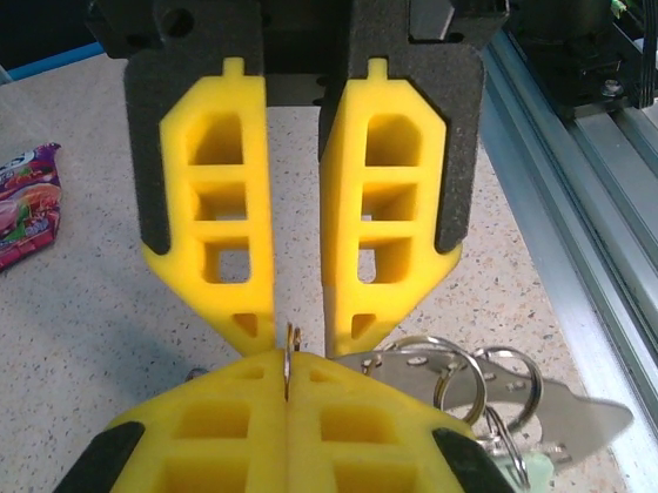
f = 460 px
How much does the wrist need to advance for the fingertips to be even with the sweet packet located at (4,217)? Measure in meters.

0.304

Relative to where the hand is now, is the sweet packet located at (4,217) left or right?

left

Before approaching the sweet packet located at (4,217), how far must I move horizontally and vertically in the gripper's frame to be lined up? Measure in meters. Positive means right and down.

(-0.268, 0.127)

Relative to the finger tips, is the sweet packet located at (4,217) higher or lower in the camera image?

higher

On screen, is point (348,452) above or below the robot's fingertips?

below

